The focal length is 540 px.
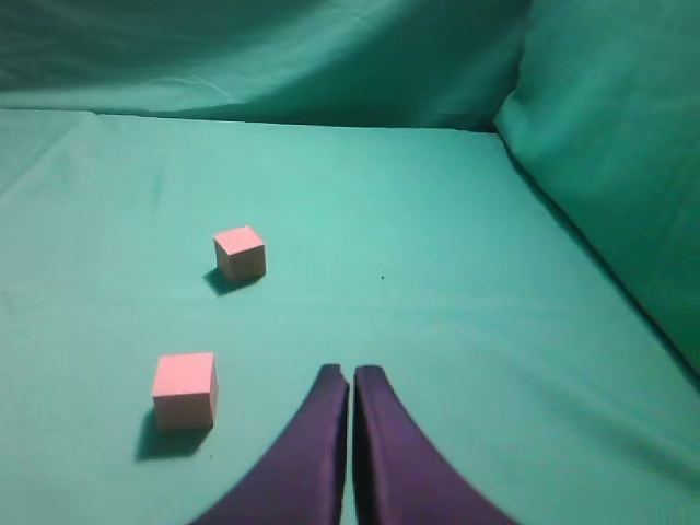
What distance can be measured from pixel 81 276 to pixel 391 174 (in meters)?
0.327

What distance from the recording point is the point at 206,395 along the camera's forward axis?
0.301 m

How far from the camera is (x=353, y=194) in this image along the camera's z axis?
56.3cm

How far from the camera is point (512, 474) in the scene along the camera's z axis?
29.6 centimetres

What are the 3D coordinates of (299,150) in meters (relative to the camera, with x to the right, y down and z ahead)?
(-0.065, -0.112, 0.649)

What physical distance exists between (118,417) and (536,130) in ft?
1.674

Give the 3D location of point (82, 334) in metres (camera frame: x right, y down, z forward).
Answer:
(-0.188, 0.064, 0.377)

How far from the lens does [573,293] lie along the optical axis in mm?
434

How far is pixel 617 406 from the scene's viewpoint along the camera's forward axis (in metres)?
0.338

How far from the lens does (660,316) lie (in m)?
0.397

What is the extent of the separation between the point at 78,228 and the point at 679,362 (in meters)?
0.495

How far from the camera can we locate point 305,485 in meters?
0.071

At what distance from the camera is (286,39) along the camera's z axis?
688mm

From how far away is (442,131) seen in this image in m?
0.711

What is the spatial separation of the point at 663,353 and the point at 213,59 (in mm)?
609

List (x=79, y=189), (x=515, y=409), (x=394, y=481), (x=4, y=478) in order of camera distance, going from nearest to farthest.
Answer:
(x=394, y=481) → (x=4, y=478) → (x=515, y=409) → (x=79, y=189)

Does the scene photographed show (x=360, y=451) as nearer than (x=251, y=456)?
Yes

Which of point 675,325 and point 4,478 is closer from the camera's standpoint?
point 4,478

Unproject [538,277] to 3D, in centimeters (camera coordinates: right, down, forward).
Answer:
(15.6, 2.9, 45.1)

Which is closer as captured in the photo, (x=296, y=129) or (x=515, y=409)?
(x=515, y=409)

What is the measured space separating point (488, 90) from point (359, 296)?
417 mm

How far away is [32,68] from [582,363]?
754 millimetres

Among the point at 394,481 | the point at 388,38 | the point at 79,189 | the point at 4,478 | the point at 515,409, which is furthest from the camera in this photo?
the point at 388,38
